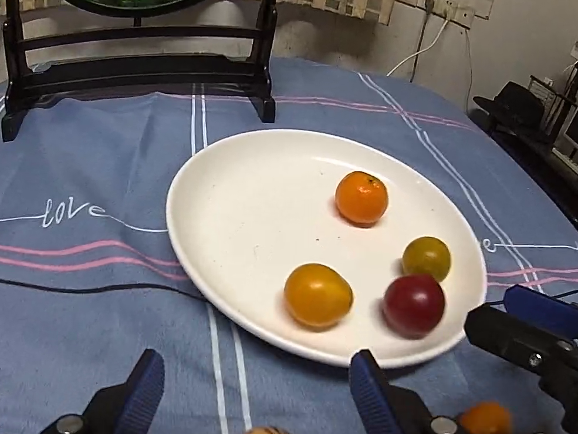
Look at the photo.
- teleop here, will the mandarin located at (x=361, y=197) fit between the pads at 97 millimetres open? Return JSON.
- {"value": true}
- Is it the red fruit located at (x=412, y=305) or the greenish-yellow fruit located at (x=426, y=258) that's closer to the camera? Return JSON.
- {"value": "red fruit"}
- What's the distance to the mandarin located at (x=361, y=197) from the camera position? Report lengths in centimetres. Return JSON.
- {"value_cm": 28.1}
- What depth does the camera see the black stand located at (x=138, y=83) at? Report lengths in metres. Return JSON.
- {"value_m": 0.423}
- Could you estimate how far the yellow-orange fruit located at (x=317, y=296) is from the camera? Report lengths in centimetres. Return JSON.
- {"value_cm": 20.2}
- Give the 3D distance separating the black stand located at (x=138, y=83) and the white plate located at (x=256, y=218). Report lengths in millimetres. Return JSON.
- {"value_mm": 290}
